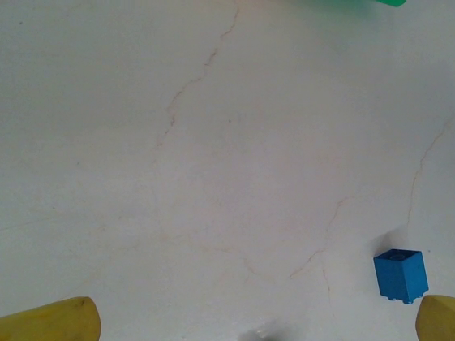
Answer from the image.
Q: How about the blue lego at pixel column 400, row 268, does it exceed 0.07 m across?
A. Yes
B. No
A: B
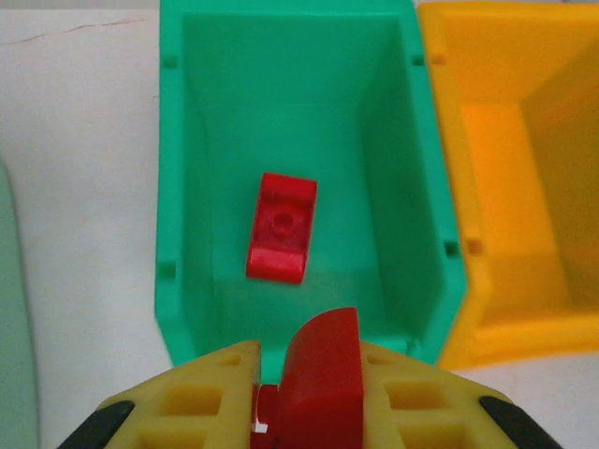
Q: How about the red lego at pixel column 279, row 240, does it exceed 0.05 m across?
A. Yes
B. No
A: B
